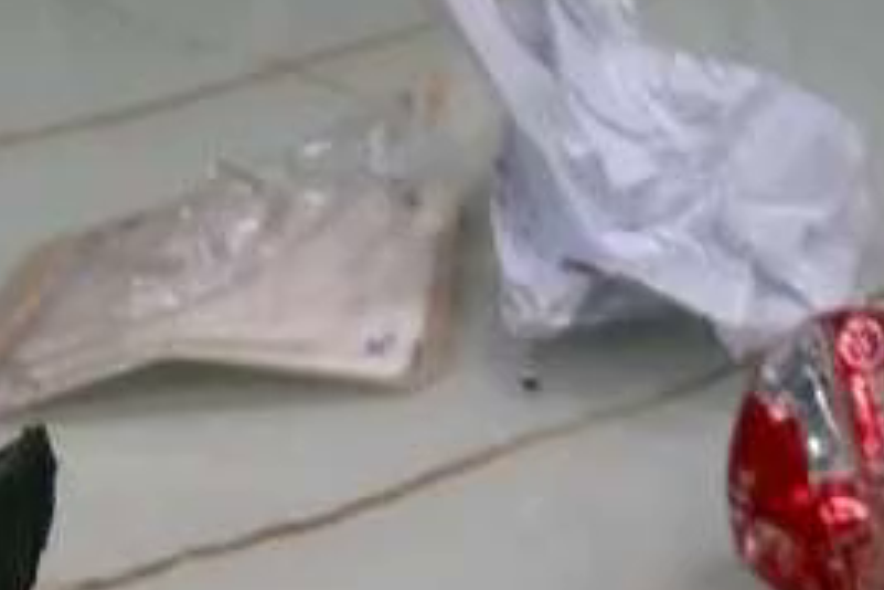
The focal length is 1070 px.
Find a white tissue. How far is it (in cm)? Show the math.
Pixel: (693, 180)
Edges: (504, 150), (862, 150)
Span in pixels = 862 - 504 = 358 px
Physical span ~ 11.3 cm
Distance from the camera = focal length * physical span / span in pixels = 1070 * 11.3 / 358 = 33.8 cm
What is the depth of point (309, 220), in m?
0.42
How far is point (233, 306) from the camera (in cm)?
38.9
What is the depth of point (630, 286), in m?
0.33
